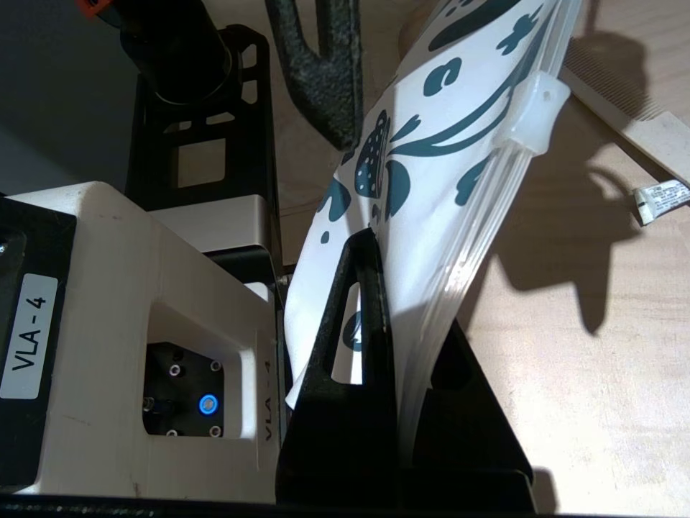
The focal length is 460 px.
[request] So how far away from us is the point at (147, 78) in this picture? Reply in plain English.
[reply] The range from the camera to the point at (147, 78) is 17.5 inches.
[request] 2 inches — is the pouch at pixel (425, 188) closer than that to the camera? Return a boolean.
[reply] false
[request] Judge whether the small tube at pixel (666, 196) lies more than 20 inches away from the camera. Return a boolean.
[reply] false
